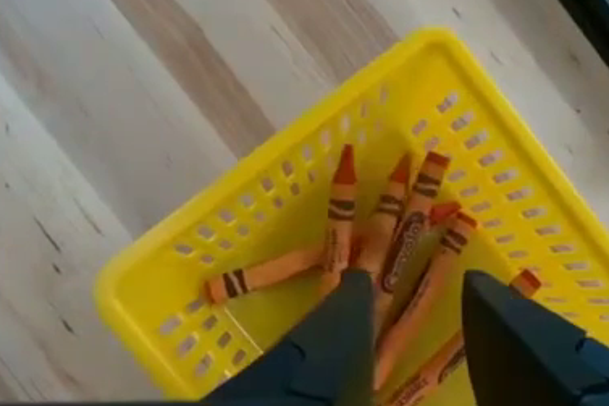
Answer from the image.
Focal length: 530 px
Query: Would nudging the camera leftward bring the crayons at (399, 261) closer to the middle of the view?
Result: no
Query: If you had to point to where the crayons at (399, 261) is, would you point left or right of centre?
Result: right
